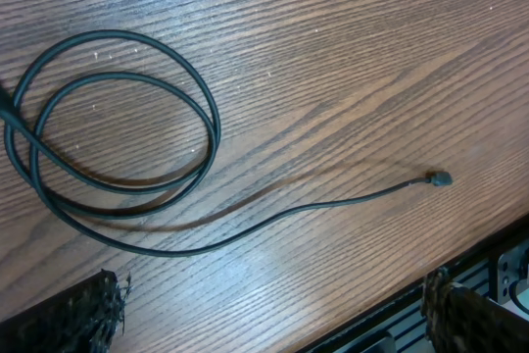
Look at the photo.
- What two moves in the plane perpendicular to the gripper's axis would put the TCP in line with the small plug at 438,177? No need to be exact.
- 14 cm right, then 5 cm down
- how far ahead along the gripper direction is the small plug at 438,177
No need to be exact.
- 18 cm
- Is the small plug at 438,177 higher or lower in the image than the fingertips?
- higher
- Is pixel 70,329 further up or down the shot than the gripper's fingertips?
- down
